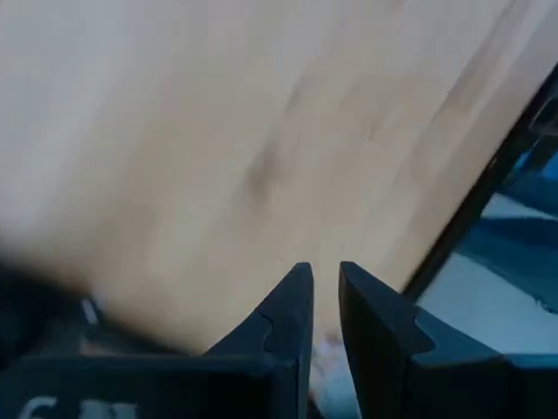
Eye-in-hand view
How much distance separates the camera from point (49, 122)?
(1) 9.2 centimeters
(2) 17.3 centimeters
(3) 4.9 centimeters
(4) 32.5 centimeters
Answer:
4
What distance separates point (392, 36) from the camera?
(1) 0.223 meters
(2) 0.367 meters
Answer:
2
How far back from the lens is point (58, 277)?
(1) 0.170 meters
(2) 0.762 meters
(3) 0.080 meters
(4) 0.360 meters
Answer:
4
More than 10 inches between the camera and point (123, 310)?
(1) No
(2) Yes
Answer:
2
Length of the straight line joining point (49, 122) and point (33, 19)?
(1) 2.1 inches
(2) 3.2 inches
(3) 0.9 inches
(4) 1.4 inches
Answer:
2
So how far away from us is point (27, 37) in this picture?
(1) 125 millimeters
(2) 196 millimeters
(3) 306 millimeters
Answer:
3
